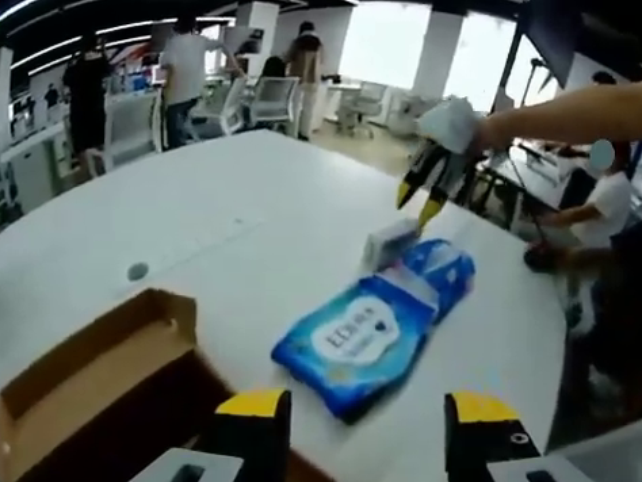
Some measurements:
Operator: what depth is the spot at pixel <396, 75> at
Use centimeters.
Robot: 418.7 cm.
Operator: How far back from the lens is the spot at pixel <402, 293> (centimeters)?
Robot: Somewhere near 35.6 cm.
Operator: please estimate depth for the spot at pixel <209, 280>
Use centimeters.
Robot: That's 40.2 cm.
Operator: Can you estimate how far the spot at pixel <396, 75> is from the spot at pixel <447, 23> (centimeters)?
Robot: Roughly 132.4 cm in a straight line.
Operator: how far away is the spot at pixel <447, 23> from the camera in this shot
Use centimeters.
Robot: It's 328.0 cm away.
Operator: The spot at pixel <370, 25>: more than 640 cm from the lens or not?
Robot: Nope
